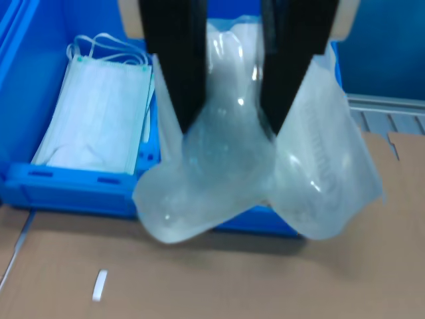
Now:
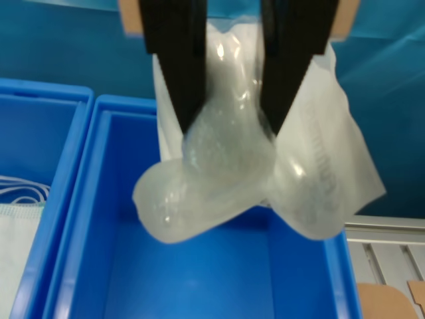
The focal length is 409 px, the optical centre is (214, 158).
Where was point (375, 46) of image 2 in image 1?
out of view
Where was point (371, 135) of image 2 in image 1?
[371, 40]
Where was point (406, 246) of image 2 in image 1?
[390, 114]
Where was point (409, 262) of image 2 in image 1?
[390, 123]
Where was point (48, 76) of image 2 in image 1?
out of view
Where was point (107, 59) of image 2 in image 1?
out of view
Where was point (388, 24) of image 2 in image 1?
out of view
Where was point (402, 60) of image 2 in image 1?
out of view
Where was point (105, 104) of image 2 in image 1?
out of view
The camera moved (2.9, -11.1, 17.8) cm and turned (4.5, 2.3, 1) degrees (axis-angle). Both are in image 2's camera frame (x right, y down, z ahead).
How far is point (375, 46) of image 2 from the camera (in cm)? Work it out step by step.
In image 1: out of view, so can't triangulate
Estimated depth ≈ 40.9 cm
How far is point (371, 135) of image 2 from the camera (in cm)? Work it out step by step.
In image 1: (371, 40)
Lens distortion: small
Without the rotation = (371, 40) rotated by (-4.5, -2.3, -1) degrees = (348, 73)
Parallax in y = 73 - 135 = -62 px
Pixels from centre = 73 - 158 = -85 px
Depth = (focal length × move down - pixels from centre × move ahead) / parallax = (409 × (-11.1) - (-85) × 17.8) / (-62) = (-4539.9 - (-1513)) / (-62) = -3026.9 / (-62) = 48.8 cm
